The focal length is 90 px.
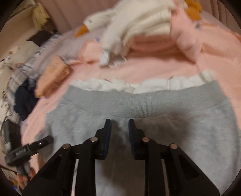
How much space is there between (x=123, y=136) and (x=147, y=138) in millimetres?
50

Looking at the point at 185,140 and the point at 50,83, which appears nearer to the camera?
the point at 185,140

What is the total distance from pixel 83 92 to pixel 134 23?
18.1 centimetres

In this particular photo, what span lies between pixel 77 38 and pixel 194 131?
64.5 cm

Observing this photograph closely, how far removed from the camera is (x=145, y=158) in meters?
0.066

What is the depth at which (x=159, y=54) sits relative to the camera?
0.681 ft

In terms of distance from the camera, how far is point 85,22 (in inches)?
16.42

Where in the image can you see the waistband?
(143, 103)

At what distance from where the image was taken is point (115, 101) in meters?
0.155

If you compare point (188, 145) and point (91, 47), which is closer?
point (188, 145)

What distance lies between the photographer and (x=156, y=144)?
0.227 feet

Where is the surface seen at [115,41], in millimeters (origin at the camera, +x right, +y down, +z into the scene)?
(-12, -135, 188)

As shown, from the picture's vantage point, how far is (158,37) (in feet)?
0.465

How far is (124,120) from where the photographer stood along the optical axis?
0.136 meters

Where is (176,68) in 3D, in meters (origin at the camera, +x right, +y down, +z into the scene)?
(0.122, -0.066, 0.171)

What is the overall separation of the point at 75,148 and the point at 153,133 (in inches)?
3.73

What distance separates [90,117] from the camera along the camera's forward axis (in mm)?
156

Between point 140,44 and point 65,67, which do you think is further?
point 65,67
